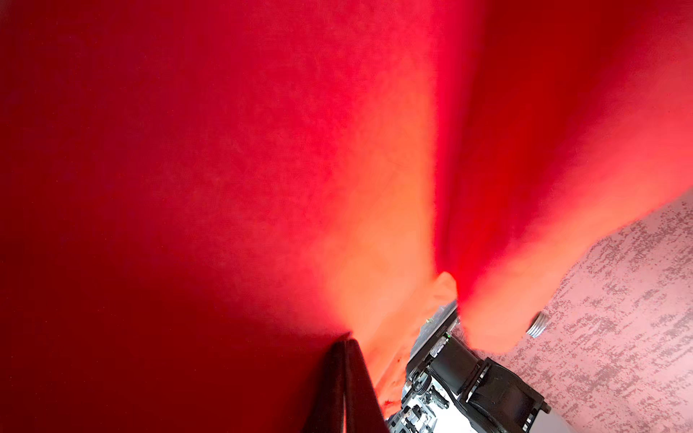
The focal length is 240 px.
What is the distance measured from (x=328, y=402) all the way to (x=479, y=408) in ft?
1.252

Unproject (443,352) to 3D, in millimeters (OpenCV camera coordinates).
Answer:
(159, 205, 387)

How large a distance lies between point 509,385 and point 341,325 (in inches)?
15.54

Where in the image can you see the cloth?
[262, 168]

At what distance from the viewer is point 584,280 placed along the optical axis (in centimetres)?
50.3

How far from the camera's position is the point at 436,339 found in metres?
0.401

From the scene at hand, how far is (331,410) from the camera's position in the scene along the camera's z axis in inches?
2.45

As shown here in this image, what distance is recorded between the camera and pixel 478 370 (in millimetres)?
366

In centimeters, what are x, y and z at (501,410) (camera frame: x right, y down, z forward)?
(20.9, 24.3, 32.2)

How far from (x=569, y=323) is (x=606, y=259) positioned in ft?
0.526

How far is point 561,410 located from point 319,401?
2.719 feet

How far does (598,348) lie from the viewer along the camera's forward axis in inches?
20.08

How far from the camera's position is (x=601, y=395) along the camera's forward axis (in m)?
0.521

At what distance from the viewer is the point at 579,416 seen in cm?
55.4

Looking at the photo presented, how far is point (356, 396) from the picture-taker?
66mm

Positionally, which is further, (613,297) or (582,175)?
(613,297)
